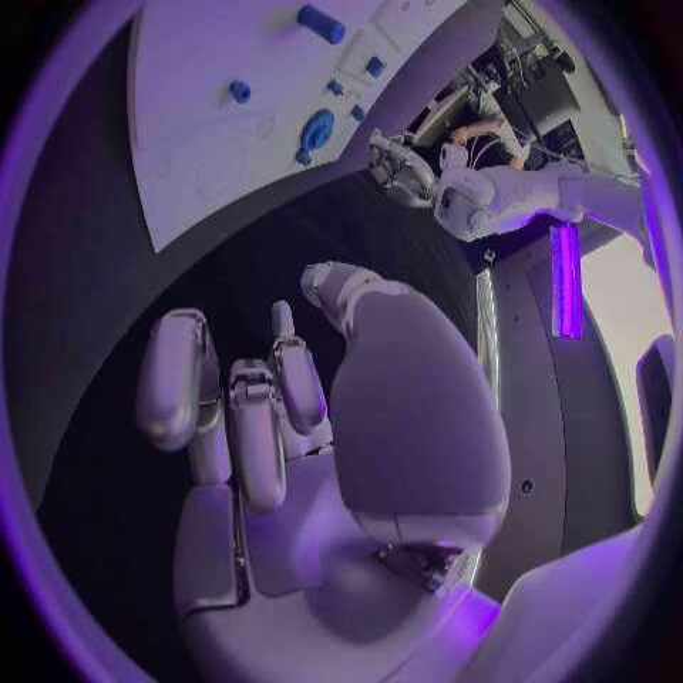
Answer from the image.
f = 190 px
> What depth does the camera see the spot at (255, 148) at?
about 16.8 cm
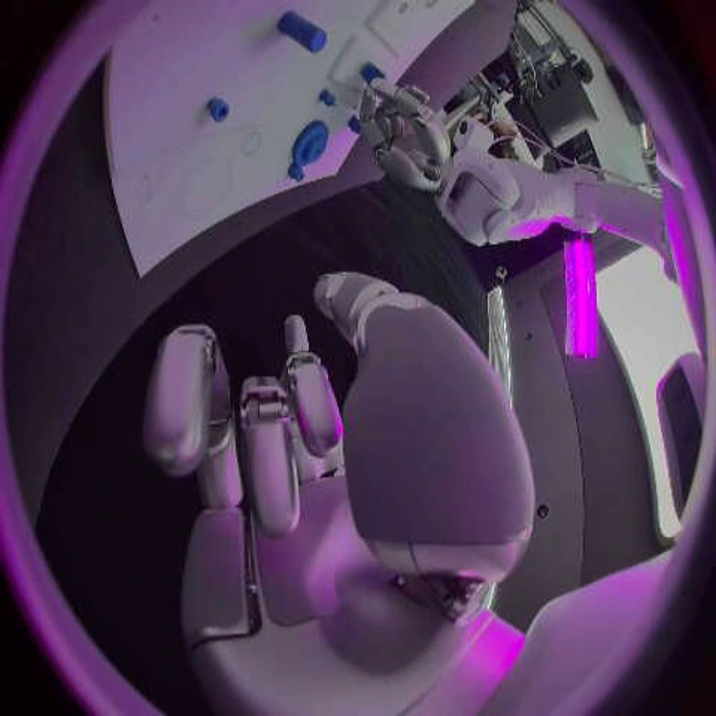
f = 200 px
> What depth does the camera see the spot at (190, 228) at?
about 16.4 cm
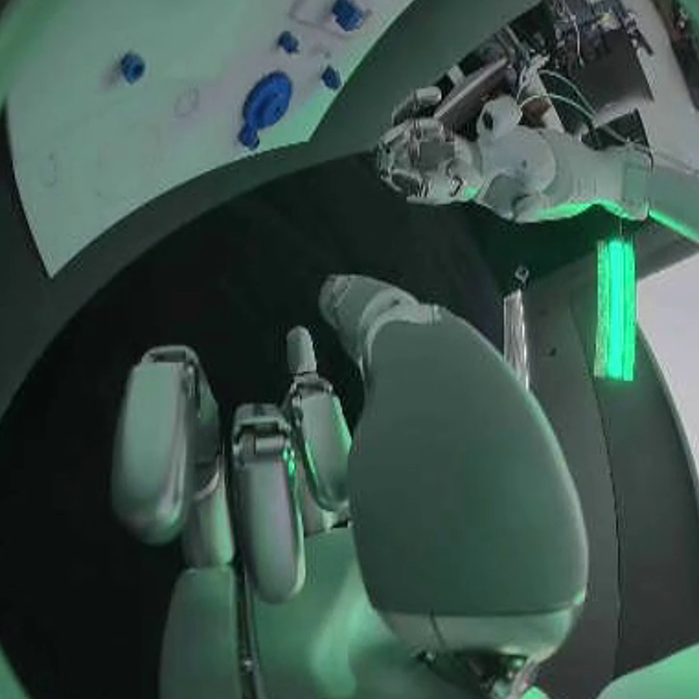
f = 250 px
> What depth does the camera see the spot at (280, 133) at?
about 30.1 cm
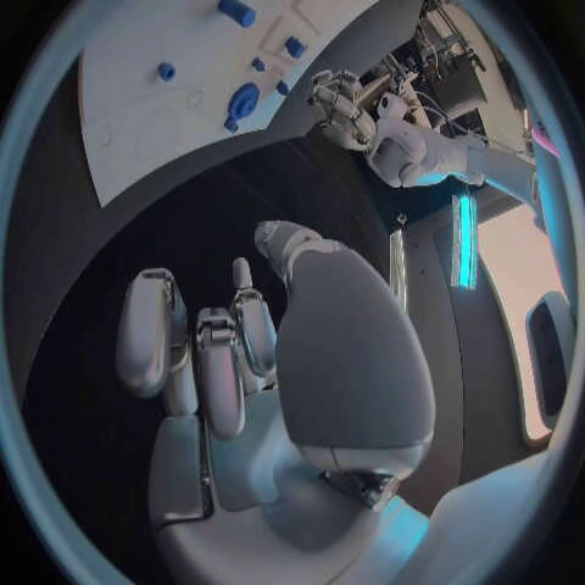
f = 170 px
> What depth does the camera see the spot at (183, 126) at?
about 15.6 cm
